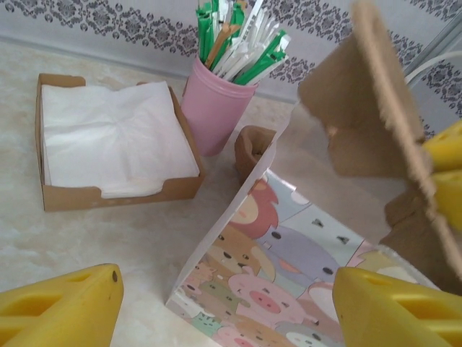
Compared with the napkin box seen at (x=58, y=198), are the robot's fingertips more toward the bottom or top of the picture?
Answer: bottom
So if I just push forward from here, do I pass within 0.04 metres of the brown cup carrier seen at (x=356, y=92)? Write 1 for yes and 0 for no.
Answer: 0
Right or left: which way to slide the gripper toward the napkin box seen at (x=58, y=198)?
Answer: left
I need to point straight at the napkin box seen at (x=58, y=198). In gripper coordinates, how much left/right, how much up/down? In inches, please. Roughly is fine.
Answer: 8 inches to the left / 4 inches down
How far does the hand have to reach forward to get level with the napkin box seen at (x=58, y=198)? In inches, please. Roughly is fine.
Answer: 9 inches
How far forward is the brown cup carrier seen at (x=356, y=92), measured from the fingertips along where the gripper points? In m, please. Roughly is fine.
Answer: 0.06 metres
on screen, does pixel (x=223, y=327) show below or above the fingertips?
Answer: below
